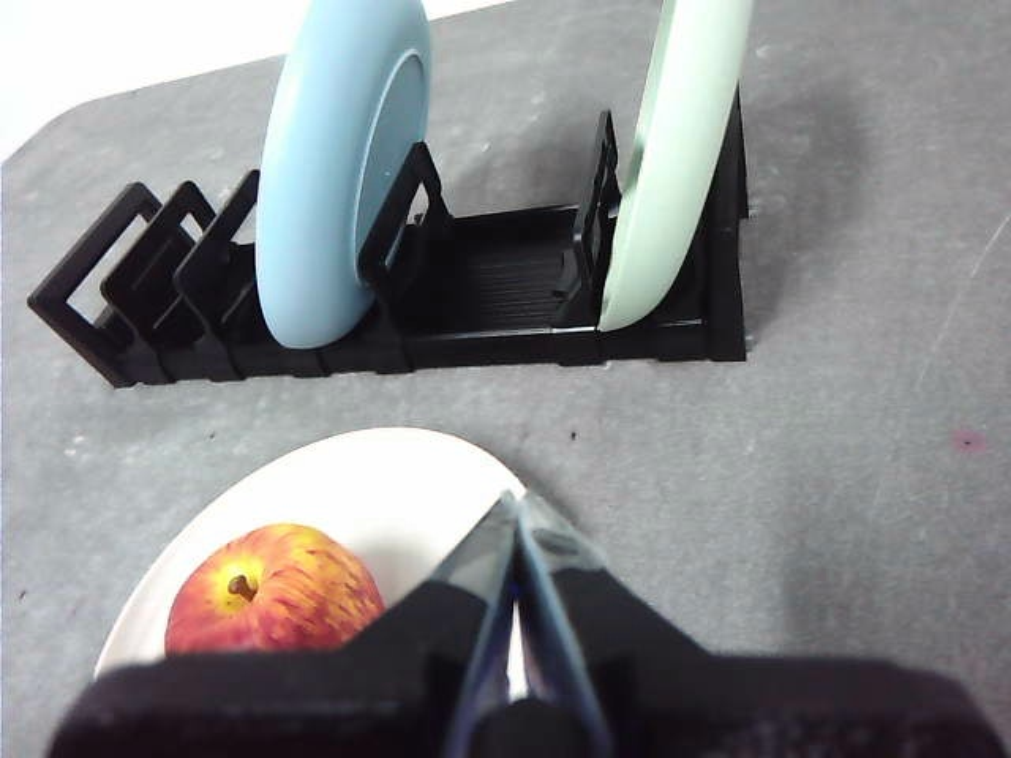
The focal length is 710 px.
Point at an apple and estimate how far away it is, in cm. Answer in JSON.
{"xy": [270, 594], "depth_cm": 24.3}
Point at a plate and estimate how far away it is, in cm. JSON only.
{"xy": [403, 490], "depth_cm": 33.2}
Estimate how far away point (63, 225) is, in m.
0.67
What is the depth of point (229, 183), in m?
0.62
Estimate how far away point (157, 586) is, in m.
0.32
